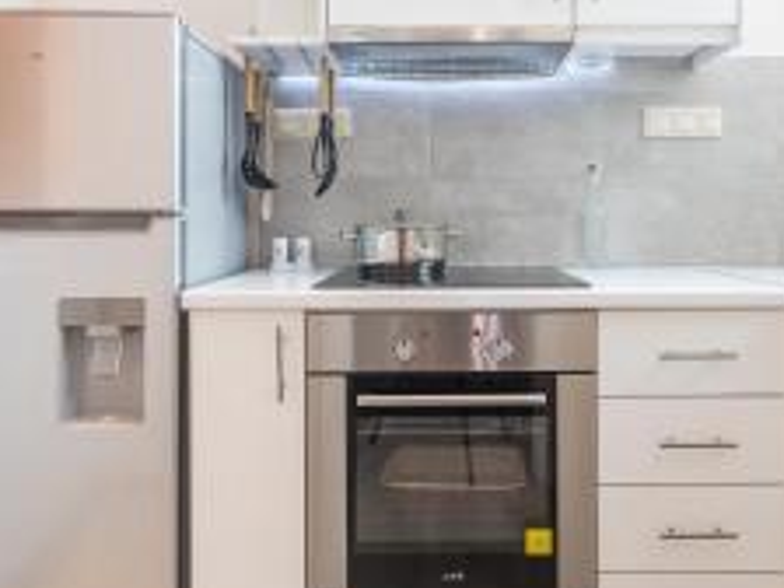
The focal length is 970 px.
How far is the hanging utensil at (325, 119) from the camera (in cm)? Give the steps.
Opposite edges: (325, 57), (325, 194)
Actual size ≈ 36.6 cm
Size in pixels = 194 - 57 = 137 px
Depth = focal length × actual size / size in pixels = 970 × 36.6 / 137 = 259.1 cm
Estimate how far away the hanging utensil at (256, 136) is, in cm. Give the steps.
Opposite edges: (247, 65), (260, 192)
Actual size ≈ 33.7 cm
Size in pixels = √((260 - 247)² + (192 - 65)²) = 128 px
Depth = focal length × actual size / size in pixels = 970 × 33.7 / 128 = 255.4 cm
